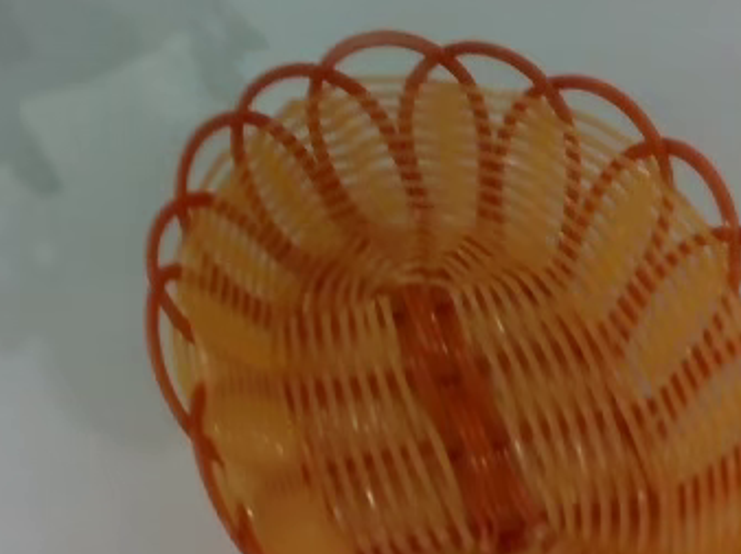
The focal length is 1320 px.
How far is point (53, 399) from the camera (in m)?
0.353
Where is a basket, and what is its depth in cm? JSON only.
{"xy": [479, 379], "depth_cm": 31.5}
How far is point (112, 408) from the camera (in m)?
0.350
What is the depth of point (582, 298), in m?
0.325
